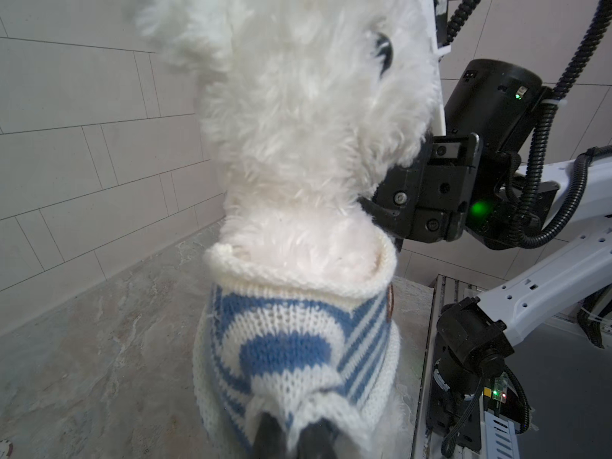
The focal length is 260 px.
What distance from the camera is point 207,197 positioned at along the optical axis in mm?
879

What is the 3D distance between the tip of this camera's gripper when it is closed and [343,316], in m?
0.03

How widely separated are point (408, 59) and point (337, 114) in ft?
0.11

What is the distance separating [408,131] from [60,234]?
0.71 metres

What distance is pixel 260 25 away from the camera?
0.09 m

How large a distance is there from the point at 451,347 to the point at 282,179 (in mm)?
420

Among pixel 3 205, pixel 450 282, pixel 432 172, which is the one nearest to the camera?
pixel 432 172

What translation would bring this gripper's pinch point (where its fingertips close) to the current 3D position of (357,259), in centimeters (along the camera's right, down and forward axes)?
(2.8, -4.4, 1.9)

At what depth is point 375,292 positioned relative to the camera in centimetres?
10.7

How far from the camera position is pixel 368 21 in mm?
94

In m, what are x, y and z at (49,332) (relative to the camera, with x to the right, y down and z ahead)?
(-0.512, 0.191, 0.467)

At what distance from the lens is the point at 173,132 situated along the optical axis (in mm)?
712

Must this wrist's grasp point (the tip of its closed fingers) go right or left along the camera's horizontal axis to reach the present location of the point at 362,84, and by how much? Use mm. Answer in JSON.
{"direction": "right", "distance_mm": 27}

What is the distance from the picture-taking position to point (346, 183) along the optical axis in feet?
0.34

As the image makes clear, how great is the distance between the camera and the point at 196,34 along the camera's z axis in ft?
0.28

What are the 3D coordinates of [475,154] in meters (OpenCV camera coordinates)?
(0.105, -0.043, 0.170)

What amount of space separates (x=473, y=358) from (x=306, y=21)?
45.2 centimetres

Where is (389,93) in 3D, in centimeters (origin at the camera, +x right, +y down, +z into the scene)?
(3.1, -4.7, 10.0)

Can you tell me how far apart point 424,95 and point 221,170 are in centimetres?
8.6

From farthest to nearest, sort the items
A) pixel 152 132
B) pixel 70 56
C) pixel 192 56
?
pixel 152 132
pixel 70 56
pixel 192 56

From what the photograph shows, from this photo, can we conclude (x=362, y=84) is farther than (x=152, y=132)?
No

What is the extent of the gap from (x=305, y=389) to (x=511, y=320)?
0.41 meters

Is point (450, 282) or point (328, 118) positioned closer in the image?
point (328, 118)

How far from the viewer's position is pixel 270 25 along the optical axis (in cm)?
8.7

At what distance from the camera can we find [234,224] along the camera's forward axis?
10.6 cm

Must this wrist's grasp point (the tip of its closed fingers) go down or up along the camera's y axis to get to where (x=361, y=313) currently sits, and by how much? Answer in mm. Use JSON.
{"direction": "up", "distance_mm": 23}
